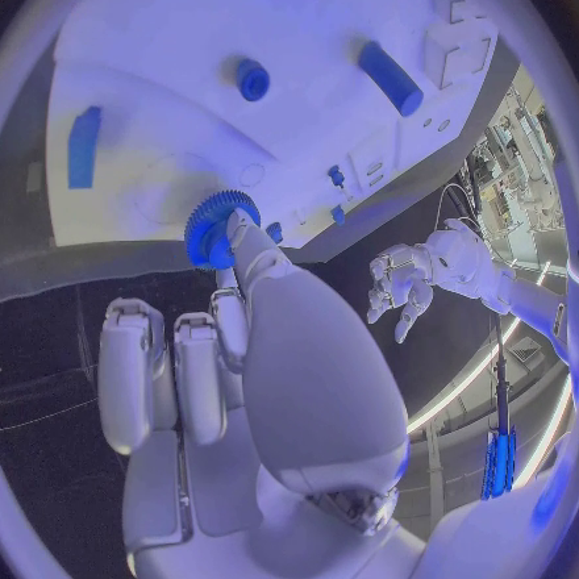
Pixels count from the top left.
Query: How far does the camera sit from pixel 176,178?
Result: 9.8 centimeters
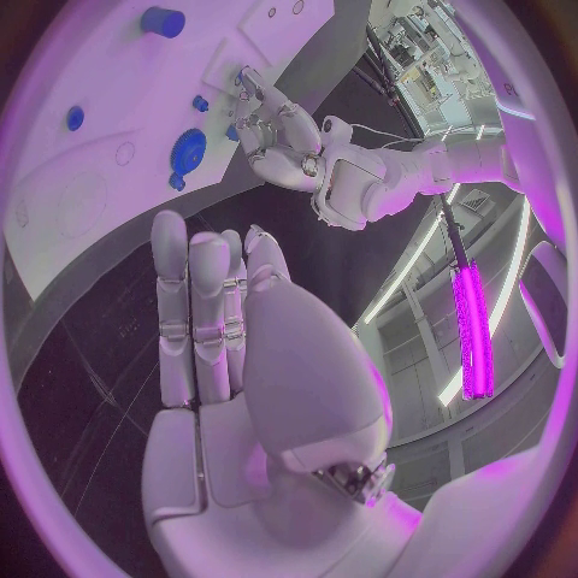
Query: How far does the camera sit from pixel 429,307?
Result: 213.4 centimeters
